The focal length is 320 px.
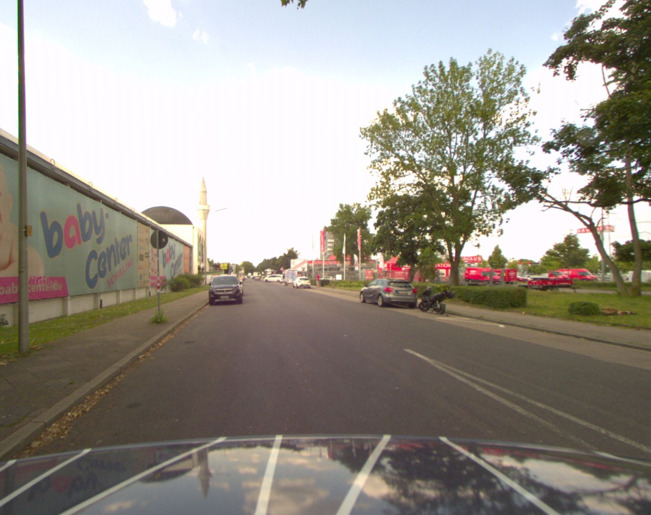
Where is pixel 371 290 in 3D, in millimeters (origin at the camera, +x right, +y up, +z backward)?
(2309, -1821, -17556)

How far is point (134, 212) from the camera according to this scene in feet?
81.6

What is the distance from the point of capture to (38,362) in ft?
16.7

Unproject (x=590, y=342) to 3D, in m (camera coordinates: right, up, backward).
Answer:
(6.51, -2.17, -8.98)

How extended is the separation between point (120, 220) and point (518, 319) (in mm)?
25393

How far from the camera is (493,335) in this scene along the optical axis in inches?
387

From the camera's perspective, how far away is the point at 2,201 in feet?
36.2

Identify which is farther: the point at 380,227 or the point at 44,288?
the point at 380,227

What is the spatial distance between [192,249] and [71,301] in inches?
1616

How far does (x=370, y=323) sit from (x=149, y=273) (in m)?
26.5

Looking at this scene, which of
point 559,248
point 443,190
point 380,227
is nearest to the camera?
point 443,190

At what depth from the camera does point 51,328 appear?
9.21 metres

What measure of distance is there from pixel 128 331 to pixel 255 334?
3673 mm

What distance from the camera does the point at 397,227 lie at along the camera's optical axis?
138ft

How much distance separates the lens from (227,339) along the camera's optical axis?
793 centimetres

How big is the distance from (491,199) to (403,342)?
30.3 m

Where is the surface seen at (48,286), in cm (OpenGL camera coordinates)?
(-1347, -140, -1362)

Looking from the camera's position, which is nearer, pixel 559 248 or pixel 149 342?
pixel 149 342

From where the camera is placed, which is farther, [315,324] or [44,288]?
[44,288]

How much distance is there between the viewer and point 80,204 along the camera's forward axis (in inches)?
663

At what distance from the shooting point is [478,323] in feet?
40.7

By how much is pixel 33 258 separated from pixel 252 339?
12430 mm

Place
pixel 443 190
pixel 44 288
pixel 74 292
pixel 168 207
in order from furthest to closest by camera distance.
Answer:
pixel 168 207
pixel 443 190
pixel 74 292
pixel 44 288
